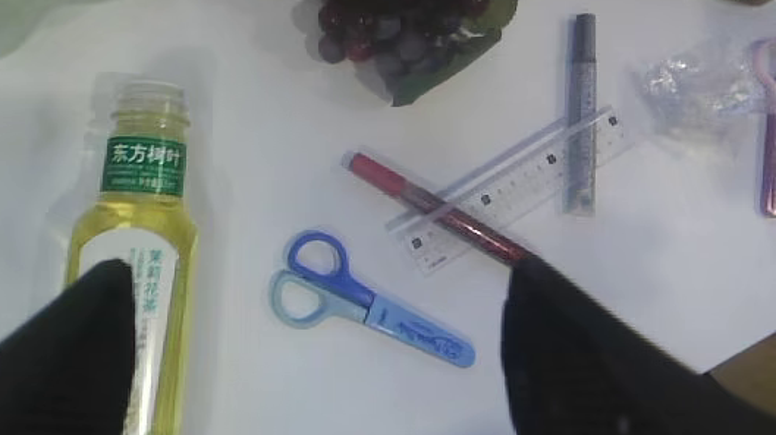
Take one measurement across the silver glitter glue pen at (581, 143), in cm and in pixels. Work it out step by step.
True span ≈ 12.8 cm
Edges: (579, 214), (585, 14)
Span in pixels = √((585 - 579)² + (214 - 14)²) = 200 px
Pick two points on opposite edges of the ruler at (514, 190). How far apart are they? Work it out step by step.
True span ≈ 3.8 cm
Edges: (494, 158), (528, 213)
Span in pixels = √((528 - 494)² + (213 - 158)²) = 65 px
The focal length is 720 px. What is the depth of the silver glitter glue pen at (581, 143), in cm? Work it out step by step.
Depth = focal length × true span / span in pixels = 720 × 12.8 / 200 = 46.1 cm
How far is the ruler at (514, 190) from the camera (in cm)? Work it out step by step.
Depth = focal length × true span / span in pixels = 720 × 3.8 / 65 = 42.1 cm
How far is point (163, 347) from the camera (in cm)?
33.1
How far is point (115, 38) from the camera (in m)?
0.417
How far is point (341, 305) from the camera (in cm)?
40.4
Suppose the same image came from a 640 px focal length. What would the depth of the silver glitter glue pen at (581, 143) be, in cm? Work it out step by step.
Depth = focal length × true span / span in pixels = 640 × 12.8 / 200 = 41.0 cm
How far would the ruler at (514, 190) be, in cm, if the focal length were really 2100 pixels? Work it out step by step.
Depth = focal length × true span / span in pixels = 2100 × 3.8 / 65 = 122.8 cm
